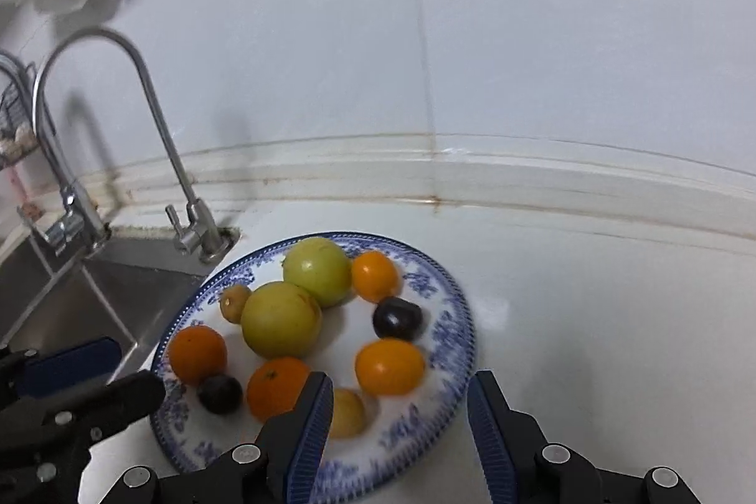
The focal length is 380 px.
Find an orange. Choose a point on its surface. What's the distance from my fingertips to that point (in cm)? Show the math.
Where the fingertips would meet: pixel (403, 384), depth ≈ 12.9 cm
Orange: pixel (388, 365), depth ≈ 19.0 cm
Forward = object depth − fingertip depth = 19.0 − 12.9 = 6.1 cm
Right of the fingertips ≈ -0.7 cm
Down from the fingertips ≈ 0.7 cm
Total distance = √(forward² + right² + down²) = √(6.1² + (-0.7)² + 0.7²) = 6.2 cm
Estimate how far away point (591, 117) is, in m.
0.270
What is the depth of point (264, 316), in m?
0.209
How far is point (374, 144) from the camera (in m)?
0.347
